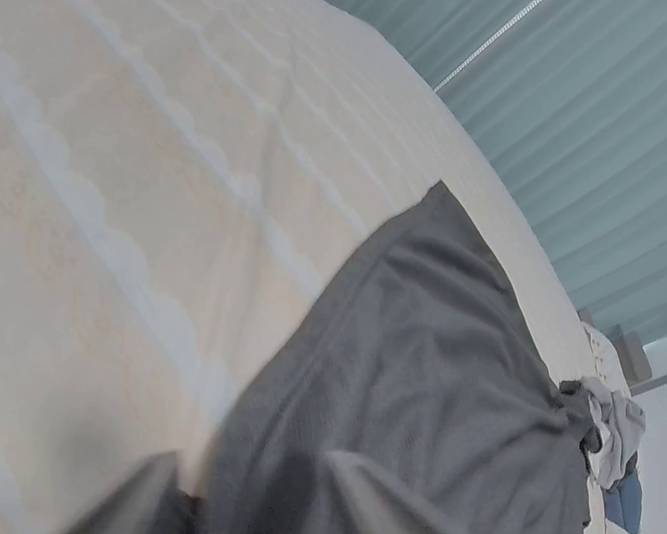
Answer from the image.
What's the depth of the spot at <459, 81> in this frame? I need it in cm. 140.4
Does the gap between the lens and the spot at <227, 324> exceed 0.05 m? yes
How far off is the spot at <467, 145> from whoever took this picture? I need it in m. 0.923
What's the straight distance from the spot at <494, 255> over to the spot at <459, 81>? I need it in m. 1.366
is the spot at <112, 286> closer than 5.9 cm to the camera no
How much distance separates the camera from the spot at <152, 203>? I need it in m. 0.117
